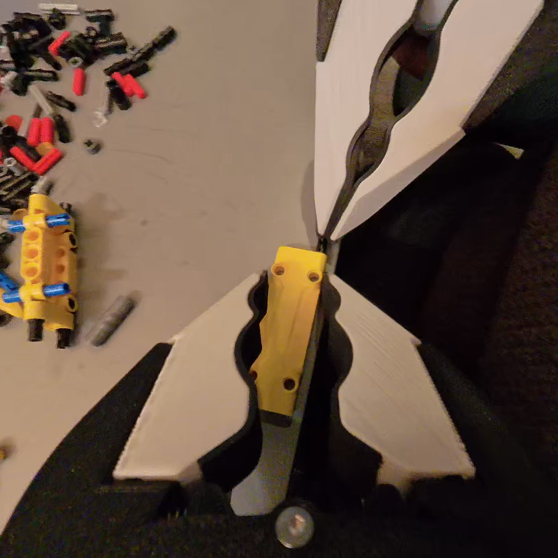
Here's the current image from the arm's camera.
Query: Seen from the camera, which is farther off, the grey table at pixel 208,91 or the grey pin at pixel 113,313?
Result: the grey table
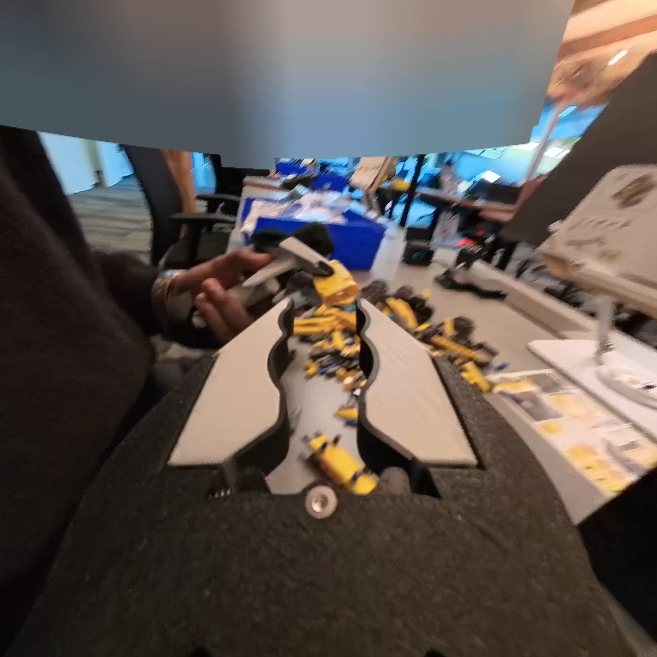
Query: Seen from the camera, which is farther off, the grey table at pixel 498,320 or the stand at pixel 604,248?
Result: the grey table
